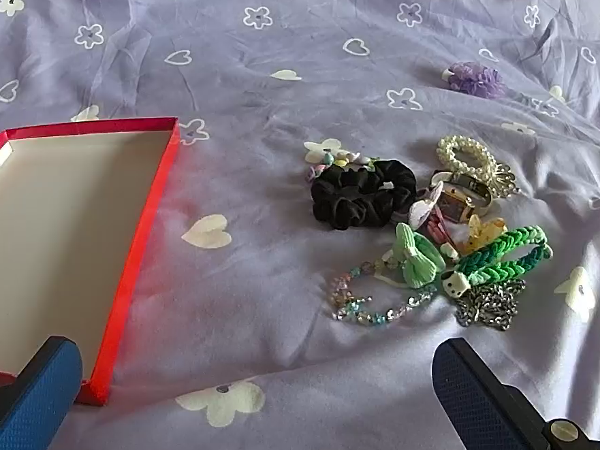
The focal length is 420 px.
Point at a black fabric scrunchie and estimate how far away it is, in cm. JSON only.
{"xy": [350, 199], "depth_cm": 31.1}
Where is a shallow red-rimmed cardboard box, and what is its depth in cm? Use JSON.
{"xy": [32, 248], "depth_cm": 30.4}
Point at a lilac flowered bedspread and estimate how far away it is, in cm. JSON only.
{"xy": [289, 2], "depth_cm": 57.1}
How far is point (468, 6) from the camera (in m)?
0.561
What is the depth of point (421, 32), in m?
0.583
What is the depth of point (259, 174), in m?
0.365
